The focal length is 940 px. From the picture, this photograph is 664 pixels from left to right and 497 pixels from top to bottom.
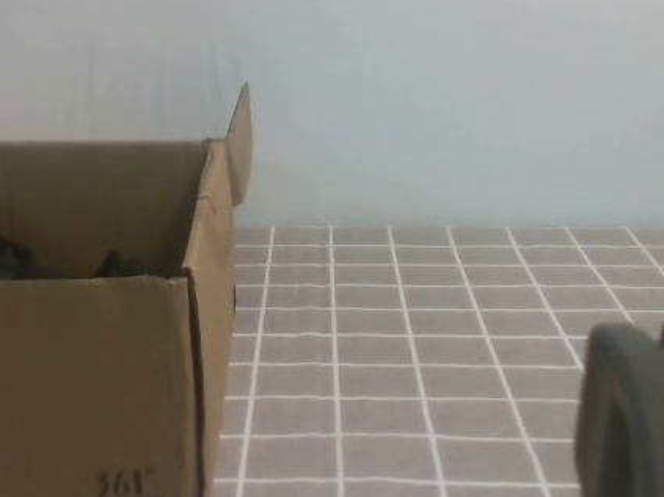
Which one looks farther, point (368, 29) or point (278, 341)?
point (368, 29)

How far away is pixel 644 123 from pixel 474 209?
5.92 inches

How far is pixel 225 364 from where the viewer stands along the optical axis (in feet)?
1.773

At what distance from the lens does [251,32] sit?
746mm

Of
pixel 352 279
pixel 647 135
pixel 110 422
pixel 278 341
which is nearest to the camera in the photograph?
pixel 110 422

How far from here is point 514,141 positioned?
784mm

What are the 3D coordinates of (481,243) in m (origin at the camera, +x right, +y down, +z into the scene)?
(0.121, -0.004, 0.773)

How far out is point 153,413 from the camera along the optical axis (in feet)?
1.324

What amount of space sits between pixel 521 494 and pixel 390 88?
394 millimetres

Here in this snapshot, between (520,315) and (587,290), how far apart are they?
0.071 metres

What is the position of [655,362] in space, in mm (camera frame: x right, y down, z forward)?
(32, 11, 98)

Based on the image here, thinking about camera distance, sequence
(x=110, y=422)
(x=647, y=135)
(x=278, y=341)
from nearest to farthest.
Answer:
(x=110, y=422)
(x=278, y=341)
(x=647, y=135)

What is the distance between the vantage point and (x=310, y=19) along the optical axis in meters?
0.742

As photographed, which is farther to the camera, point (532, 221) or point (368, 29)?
point (532, 221)

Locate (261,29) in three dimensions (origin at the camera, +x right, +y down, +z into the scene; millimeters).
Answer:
(-56, -175, 745)

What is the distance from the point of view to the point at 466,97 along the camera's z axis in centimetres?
76.8

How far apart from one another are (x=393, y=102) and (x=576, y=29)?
0.152 meters

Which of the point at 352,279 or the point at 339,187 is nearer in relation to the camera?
the point at 352,279

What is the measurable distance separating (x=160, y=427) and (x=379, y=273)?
32.6 centimetres

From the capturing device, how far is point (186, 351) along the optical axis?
0.395 meters

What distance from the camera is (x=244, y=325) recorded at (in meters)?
0.623

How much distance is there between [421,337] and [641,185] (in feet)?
0.964

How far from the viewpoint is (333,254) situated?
0.746 metres
